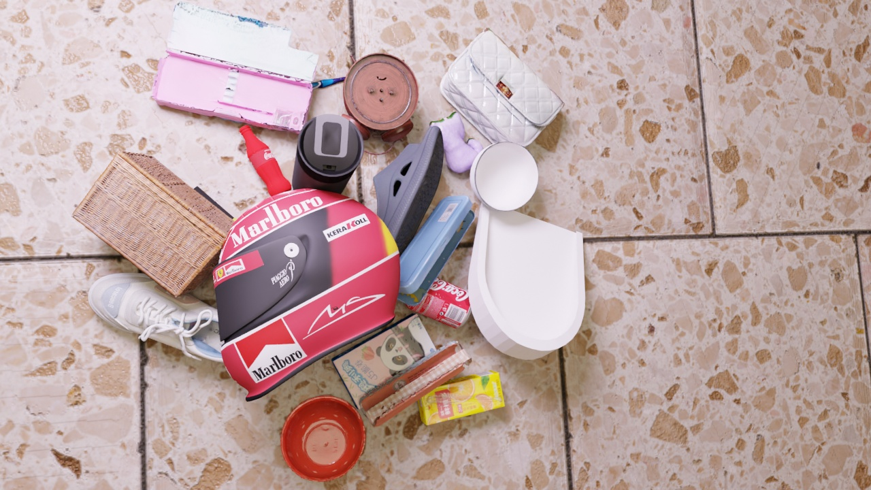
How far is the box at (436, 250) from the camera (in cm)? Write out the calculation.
Edge pixels: (465, 195), (399, 300)
Physical span ~ 19.6 cm
Span in pixels = sqrt((465 - 399)**2 + (300 - 195)**2) = 124 px
Focal length ~ 620 px
Depth = focal length * physical span / span in pixels = 620 * 19.6 / 124 = 98.0 cm
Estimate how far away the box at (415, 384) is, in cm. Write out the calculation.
Edge pixels: (365, 416), (465, 350)
Physical span ~ 18.5 cm
Span in pixels = sqrt((465 - 365)**2 + (416 - 350)**2) = 120 px
Depth = focal length * physical span / span in pixels = 620 * 18.5 / 120 = 95.6 cm
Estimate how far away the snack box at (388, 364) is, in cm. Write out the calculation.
Edge pixels: (344, 385), (430, 336)
Physical span ~ 15.6 cm
Span in pixels = sqrt((430 - 344)**2 + (385 - 336)**2) = 99 px
Depth = focal length * physical span / span in pixels = 620 * 15.6 / 99 = 97.7 cm
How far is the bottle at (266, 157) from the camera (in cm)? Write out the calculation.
Edge pixels: (242, 126), (282, 192)
Physical span ~ 12.0 cm
Span in pixels = sqrt((282 - 242)**2 + (192 - 126)**2) = 77 px
Depth = focal length * physical span / span in pixels = 620 * 12.0 / 77 = 96.6 cm
